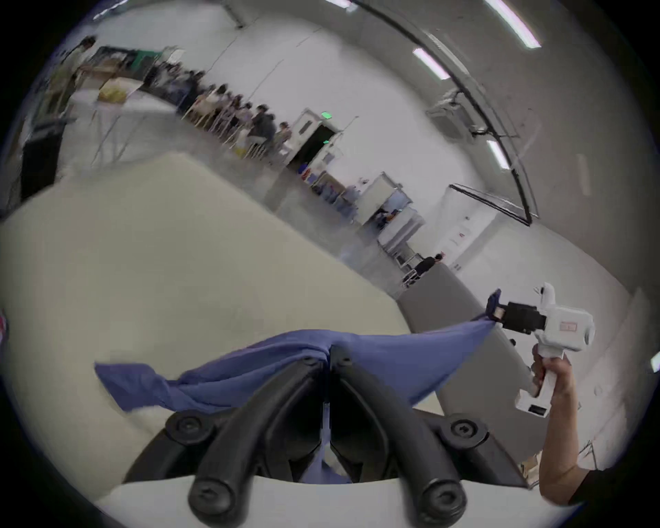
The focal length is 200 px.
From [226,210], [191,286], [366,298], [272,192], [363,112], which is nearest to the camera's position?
[191,286]

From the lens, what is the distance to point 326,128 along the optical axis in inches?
230.46

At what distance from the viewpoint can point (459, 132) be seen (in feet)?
8.931

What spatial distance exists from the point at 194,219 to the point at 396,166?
292.43 inches

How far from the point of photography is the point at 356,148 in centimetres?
607.8

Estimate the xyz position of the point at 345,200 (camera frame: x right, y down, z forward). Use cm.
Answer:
(51.0, -216.5, 630.1)

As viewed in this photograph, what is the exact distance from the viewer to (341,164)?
635.8 cm

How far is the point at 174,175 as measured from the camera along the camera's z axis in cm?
69.2

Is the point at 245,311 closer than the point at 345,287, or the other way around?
the point at 245,311

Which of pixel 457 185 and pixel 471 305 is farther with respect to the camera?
pixel 457 185

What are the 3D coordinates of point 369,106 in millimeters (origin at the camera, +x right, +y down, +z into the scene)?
(1353, -5523, 5241)

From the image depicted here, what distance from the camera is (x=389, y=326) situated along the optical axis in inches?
43.53

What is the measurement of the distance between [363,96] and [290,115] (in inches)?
103.34

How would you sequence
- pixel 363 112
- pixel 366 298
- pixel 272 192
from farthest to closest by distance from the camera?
pixel 363 112 > pixel 272 192 > pixel 366 298

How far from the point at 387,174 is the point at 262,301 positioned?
7.342 m

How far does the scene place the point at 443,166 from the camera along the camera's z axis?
638.4 cm

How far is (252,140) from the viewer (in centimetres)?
359.5

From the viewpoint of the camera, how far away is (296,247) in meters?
1.056

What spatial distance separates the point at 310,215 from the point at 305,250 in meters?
2.881

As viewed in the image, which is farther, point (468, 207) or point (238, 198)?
point (468, 207)

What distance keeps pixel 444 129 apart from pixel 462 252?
5378 mm

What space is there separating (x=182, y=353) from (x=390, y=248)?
719.0 centimetres

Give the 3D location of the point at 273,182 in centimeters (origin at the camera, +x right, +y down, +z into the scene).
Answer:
(-120.2, -175.0, 378.1)
